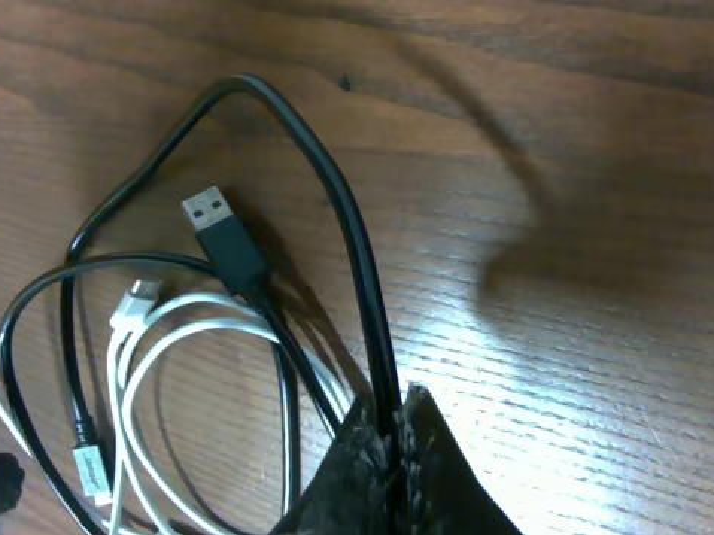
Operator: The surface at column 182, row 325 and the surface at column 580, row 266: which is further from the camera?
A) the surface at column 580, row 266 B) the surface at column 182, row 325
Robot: B) the surface at column 182, row 325
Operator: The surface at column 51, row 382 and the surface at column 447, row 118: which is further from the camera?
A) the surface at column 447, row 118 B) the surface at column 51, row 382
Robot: B) the surface at column 51, row 382
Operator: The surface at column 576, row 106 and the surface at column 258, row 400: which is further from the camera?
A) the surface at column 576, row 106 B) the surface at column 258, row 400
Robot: B) the surface at column 258, row 400
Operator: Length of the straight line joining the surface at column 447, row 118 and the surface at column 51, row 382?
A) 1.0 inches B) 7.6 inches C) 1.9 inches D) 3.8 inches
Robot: B) 7.6 inches
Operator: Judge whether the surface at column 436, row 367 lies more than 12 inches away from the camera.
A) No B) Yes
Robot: A) No
